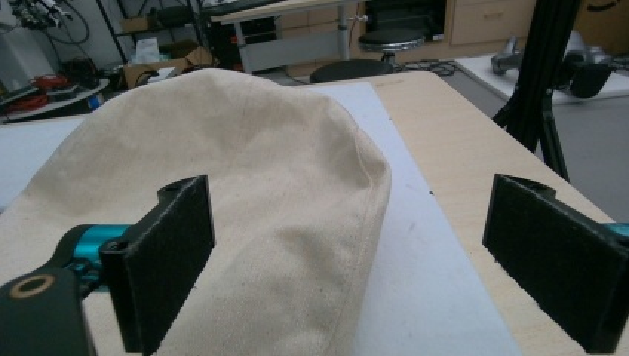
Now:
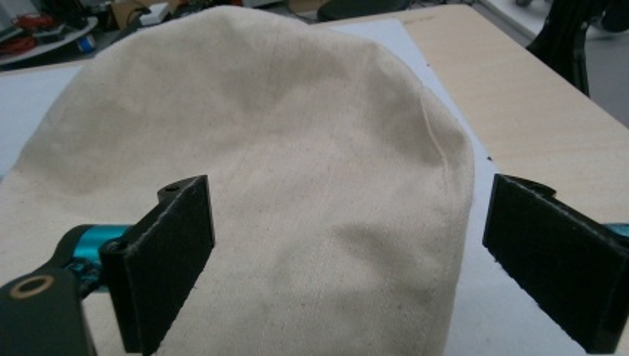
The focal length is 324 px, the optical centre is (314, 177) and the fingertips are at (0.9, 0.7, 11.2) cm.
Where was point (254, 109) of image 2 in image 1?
[229, 147]
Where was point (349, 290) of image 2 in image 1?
[282, 276]
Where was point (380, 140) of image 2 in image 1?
[327, 171]
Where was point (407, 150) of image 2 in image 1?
[346, 178]
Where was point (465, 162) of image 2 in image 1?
[382, 183]
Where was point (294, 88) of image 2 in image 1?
[262, 131]
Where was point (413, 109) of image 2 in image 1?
[349, 145]
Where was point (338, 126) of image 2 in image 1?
[296, 161]
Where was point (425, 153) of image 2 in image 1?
[358, 179]
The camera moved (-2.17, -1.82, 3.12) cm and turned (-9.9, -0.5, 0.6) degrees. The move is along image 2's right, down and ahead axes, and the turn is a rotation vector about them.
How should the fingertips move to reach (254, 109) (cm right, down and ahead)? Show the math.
Match in image 1: (229, 147)
Lens distortion: small
Without the rotation = (229, 147) rotated by (9.9, 0.5, -0.6) degrees = (229, 90)
Shift in x = 229 − 254 = -25 px
Pixels from centre = 229 − 314 = -85 px
Depth = (focal length × move right − pixels from centre × move ahead) / shift = (324 × (-2.17) − (-85) × 3.12) / (-25) = (-703.08 − (-265.2)) / (-25) = -437.88 / (-25) = 17.5 cm
Right of the camera = (x − centre x) × depth / focal length = (254 − 314) × 17.5 / 324 = -3.2 cm
Down from the camera = (y − centre y) × depth / focal length = (109 − 177) × 17.5 / 324 = -3.7 cm
Offset = (right, down, depth) − fingertips = (-3.2, -3.7, 17.5) − (0.9, 0.7, 11.2) = (-4.1, -4.4, 6.3) cm
Is that point where the fingertips would close? no
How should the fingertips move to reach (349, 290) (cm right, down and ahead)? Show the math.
Match in image 1: (282, 276)
Lens distortion: small
Without the rotation = (282, 276) rotated by (9.9, 0.5, -0.6) degrees = (287, 218)
Shift in y = 218 − 290 = -72 px
Pixels from centre = 218 − 177 = 41 px
Depth = (focal length × move down − pixels from centre × move ahead) / shift = (324 × (-1.82) − 41 × 3.12) / (-72) = (-589.68 − 127.92) / (-72) = -717.6 / (-72) = 10.0 cm
Right of the camera = (x − centre x) × depth / focal length = (349 − 314) × 10.0 / 324 = 1.1 cm
Down from the camera = (y − centre y) × depth / focal length = (290 − 177) × 10.0 / 324 = 3.5 cm
Offset = (right, down, depth) − fingertips = (1.1, 3.5, 10.0) − (0.9, 0.7, 11.2) = (0.2, 2.8, -1.2) cm
Is that point where the fingertips would close? no
